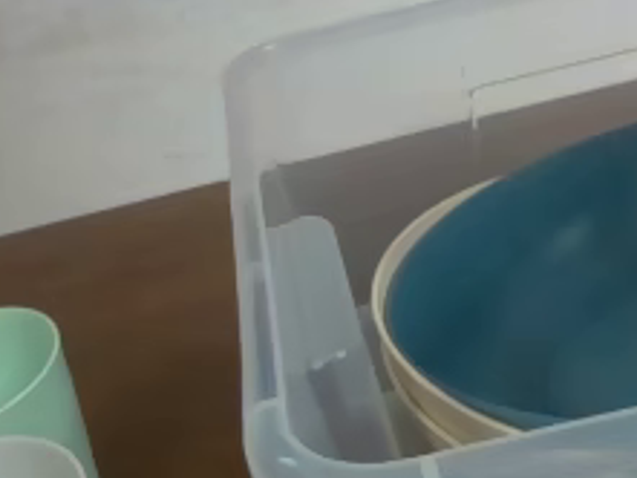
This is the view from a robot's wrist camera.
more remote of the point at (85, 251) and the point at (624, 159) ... The point at (85, 251).
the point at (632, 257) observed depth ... 37.6 cm.
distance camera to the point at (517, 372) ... 34.1 cm.
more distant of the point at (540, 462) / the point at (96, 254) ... The point at (96, 254).
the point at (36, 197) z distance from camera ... 61.5 cm.
